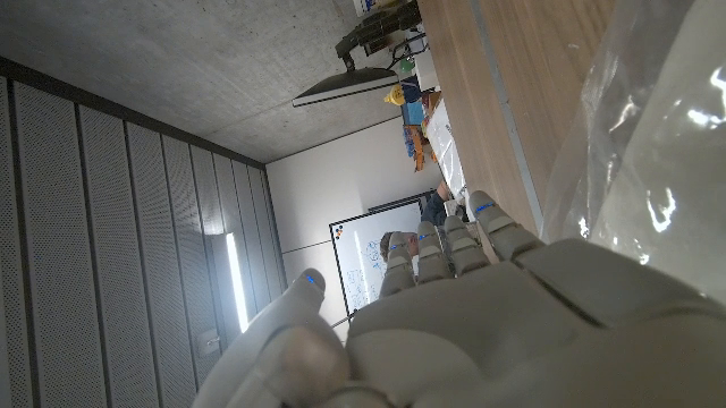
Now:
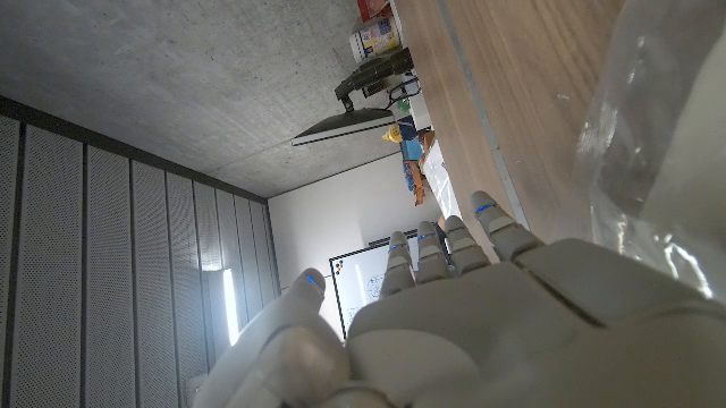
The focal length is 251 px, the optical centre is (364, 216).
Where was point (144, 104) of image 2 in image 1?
[135, 61]
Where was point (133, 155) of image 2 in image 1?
[126, 117]
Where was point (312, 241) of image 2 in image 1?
[312, 208]
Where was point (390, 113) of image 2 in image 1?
[393, 73]
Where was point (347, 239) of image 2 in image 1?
[347, 206]
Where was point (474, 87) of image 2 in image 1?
[487, 41]
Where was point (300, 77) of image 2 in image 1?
[297, 32]
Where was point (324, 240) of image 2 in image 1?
[324, 207]
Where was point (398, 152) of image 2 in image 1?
[399, 116]
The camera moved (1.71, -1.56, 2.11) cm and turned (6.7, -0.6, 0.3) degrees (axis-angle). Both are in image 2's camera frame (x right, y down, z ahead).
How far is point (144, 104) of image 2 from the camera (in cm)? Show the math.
In image 1: (135, 61)
Lens distortion: small, but non-square pixels can throw off triangulation
Depth by eye ≈ 122.4 cm
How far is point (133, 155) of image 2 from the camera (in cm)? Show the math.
In image 1: (126, 117)
Lens distortion: small, but non-square pixels can throw off triangulation
Depth by eye ≈ 147.3 cm
